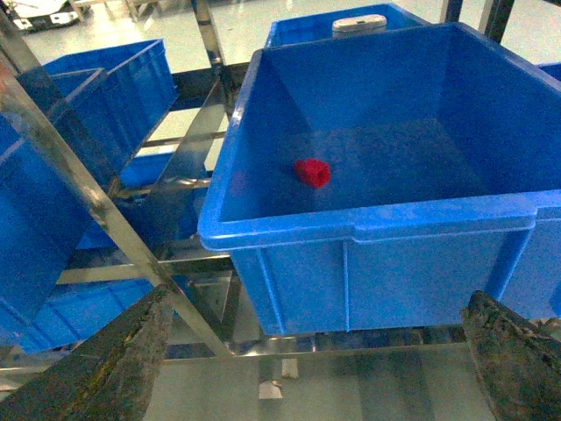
Which object has the greater depth, pixel <101, 310> or pixel <285, 294>?
pixel <101, 310>
Compared to pixel <427, 253>, how much farther from the lens is pixel <436, 124>? Measure in centimetres. Digits only.
40.5
Tell me the distance from the viewpoint to pixel <294, 246>. Measure in centimetres. Digits only.
26.4
